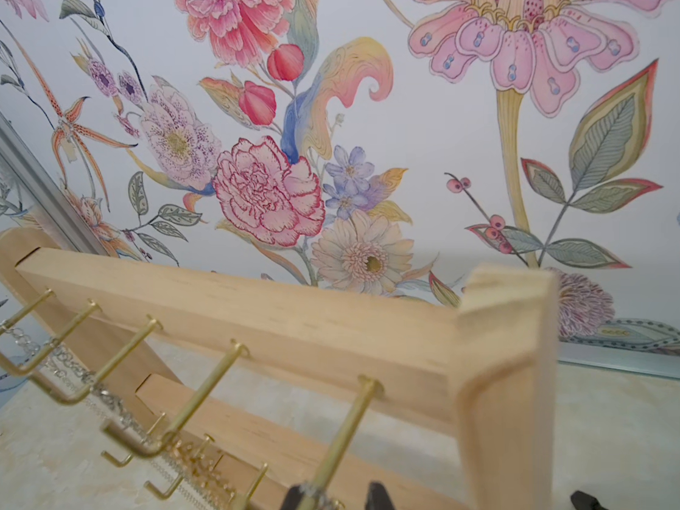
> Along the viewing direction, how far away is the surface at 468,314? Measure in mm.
Approximately 61mm.
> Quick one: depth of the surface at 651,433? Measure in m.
0.297m, roughly.
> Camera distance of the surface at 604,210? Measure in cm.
Its depth is about 30.7cm.
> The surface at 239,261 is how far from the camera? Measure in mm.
I'd say 563mm.
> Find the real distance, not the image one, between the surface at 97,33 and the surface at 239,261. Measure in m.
It's about 0.281m.
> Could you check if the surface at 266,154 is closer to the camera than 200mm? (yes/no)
No.
